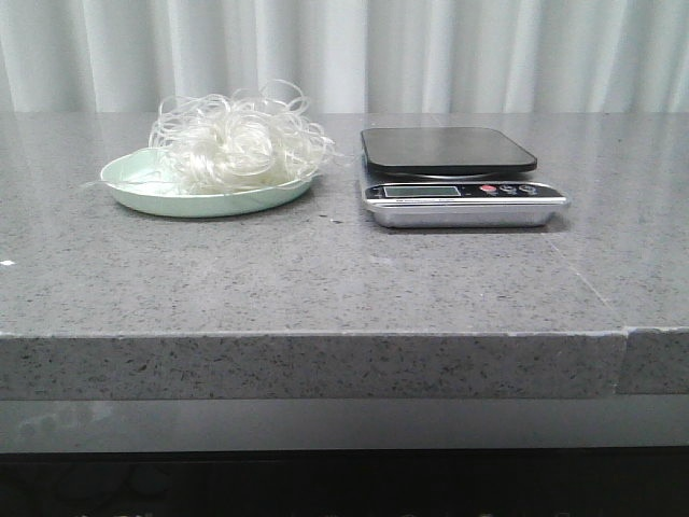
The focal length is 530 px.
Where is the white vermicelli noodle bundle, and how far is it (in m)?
(262, 137), 0.396 m
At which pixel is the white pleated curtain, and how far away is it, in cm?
(57, 56), 86.0 cm
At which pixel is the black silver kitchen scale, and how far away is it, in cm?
(413, 178), 42.2 cm
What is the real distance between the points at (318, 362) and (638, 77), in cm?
87.6
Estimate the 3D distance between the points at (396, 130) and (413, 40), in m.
0.15
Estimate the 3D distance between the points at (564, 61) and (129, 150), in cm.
73.9
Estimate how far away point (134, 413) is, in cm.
29.6
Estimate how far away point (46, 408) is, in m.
0.29
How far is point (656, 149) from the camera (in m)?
0.88
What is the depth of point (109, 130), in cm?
85.6
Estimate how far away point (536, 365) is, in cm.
26.4
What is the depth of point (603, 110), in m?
0.84
